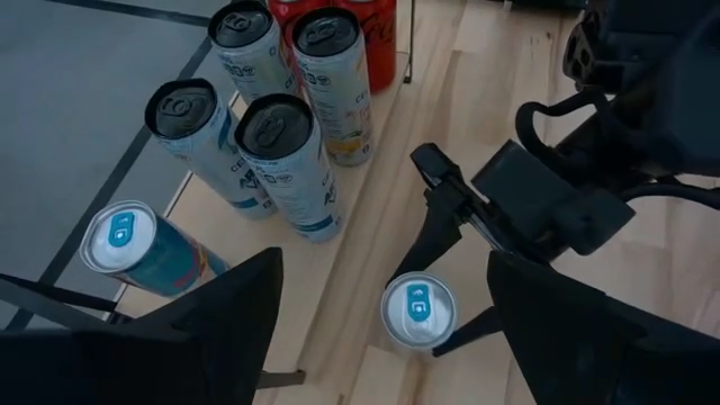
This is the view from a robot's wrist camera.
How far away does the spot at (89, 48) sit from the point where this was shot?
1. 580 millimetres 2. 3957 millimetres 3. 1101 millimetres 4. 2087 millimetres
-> 4
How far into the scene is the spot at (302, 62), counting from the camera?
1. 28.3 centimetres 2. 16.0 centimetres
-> 1
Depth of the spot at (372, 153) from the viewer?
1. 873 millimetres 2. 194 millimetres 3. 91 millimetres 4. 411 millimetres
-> 4
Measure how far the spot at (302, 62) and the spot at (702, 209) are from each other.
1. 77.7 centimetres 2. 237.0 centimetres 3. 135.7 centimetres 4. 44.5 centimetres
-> 4
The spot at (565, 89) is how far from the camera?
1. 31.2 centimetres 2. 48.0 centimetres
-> 2
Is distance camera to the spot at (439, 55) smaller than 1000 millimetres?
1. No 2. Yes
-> 2
